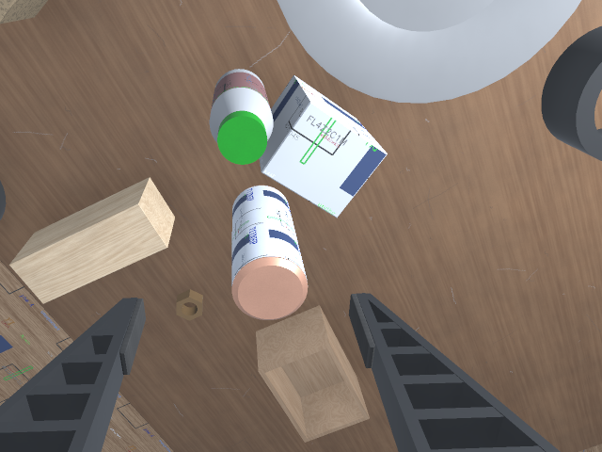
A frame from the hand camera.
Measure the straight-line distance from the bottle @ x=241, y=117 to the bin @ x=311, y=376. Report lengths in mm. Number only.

359

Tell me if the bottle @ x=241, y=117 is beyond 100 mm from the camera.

yes

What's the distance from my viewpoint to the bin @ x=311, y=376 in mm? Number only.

546

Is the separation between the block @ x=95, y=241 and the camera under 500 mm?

yes

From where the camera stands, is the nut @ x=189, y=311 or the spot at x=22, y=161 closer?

spot at x=22, y=161

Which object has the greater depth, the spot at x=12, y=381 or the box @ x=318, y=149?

spot at x=12, y=381

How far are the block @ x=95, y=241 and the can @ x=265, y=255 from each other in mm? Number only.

153

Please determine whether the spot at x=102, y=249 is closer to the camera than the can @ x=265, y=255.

no

